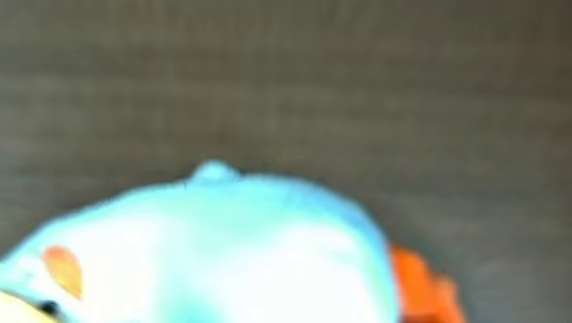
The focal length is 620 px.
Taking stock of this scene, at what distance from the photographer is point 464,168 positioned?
0.836ft

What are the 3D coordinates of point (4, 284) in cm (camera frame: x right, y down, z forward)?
(-8.2, 3.6, 17.1)

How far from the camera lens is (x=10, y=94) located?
0.735 ft

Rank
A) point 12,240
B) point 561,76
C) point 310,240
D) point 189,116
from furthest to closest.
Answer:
point 561,76 > point 189,116 > point 12,240 > point 310,240

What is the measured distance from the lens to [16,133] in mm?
222

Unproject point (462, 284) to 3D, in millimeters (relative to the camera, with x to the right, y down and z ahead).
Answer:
(65, 46, 246)

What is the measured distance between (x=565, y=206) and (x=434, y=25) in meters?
0.088

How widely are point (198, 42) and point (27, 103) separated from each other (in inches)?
2.80

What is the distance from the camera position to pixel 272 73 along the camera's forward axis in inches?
9.71

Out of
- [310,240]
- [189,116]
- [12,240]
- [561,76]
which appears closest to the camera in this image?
[310,240]

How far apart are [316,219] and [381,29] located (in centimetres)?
12.2

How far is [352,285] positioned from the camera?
15.9cm

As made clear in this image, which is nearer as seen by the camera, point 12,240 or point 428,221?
point 12,240

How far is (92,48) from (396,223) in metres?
0.136

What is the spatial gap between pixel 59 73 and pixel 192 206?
9.3cm

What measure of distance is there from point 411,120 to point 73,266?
5.69 inches

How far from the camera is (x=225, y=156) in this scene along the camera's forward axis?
9.30 inches

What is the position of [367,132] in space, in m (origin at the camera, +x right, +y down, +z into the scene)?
(0.031, -0.012, 0.250)

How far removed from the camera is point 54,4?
0.234m

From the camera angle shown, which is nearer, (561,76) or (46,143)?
(46,143)

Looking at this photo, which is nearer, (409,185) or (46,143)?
(46,143)

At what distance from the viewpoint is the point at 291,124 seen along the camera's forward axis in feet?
0.801

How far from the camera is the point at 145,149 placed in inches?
9.09
